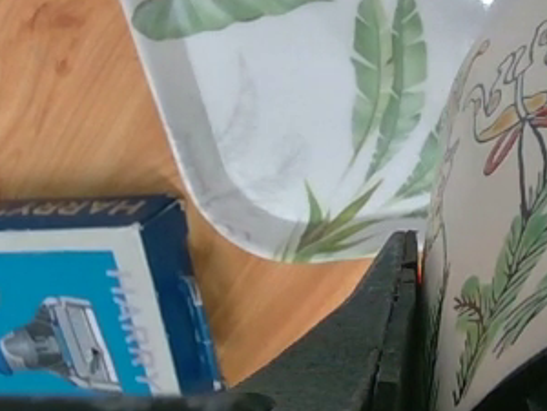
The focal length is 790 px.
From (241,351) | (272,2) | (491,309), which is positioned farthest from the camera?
(241,351)

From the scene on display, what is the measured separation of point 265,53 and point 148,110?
62mm

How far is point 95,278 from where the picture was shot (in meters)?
0.354

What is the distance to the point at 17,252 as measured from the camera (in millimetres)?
363

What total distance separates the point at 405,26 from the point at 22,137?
0.181 metres

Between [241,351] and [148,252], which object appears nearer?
[148,252]

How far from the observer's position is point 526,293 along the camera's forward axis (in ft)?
0.270

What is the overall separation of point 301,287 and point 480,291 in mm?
270

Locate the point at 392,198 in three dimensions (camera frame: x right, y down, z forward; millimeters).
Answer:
(49, -3, 322)

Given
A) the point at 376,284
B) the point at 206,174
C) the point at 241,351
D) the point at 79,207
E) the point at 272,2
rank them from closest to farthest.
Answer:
the point at 376,284 → the point at 272,2 → the point at 206,174 → the point at 79,207 → the point at 241,351

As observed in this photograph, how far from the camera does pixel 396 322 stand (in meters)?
0.099

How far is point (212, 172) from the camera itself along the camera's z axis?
34.0 centimetres

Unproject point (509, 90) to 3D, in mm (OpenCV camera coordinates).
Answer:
(37, -18, 119)

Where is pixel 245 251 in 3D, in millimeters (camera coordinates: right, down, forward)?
(-11, 20, 362)

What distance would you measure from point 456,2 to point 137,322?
0.617 feet

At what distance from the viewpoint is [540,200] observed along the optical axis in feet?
0.302

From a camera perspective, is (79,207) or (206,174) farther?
(79,207)

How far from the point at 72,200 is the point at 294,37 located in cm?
13.2

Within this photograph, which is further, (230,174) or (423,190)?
(230,174)

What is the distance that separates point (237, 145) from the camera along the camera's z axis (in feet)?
1.105

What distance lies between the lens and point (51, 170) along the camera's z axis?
37.9 cm

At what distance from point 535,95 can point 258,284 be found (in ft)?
0.866

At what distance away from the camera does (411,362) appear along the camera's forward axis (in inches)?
3.91
